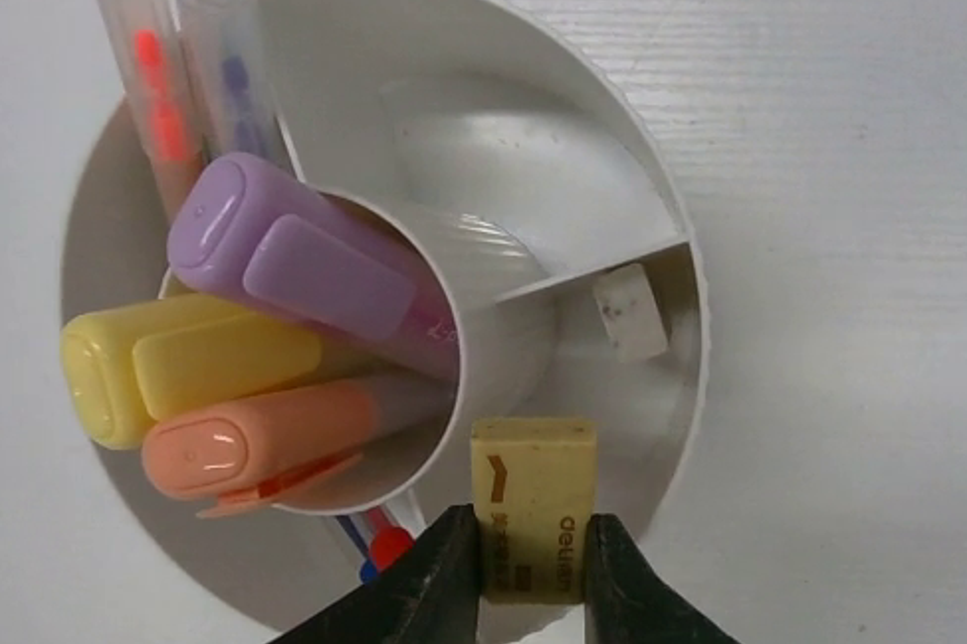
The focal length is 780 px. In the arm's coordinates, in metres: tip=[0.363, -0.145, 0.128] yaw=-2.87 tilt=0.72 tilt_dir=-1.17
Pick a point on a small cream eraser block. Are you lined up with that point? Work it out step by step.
Small cream eraser block: pixel (530, 490)
Spot straight below the gripper: (530, 526)
Offset right in the picture: about 0.003 m
Offset up in the picture: about 0.011 m
Picture right, in the arm's axes = (cos(yaw), sin(yaw)) = (cos(-2.87), sin(-2.87)) = (-0.963, -0.268)
Picture up, in the arm's axes = (-sin(yaw), cos(yaw)) = (0.268, -0.963)
Move = offset right * picture right + offset up * picture up = 0.003 * (-0.963, -0.268) + 0.011 * (0.268, -0.963) = (0.000, -0.011) m
Target = tip + move = (0.363, -0.145) + (0.000, -0.011) = (0.363, -0.156) m
Distance to move = sqrt(0.000^2 + (-0.011)^2) = 0.011 m
Lined up (within 0.02 m)? 0.011 < 0.02, so yes
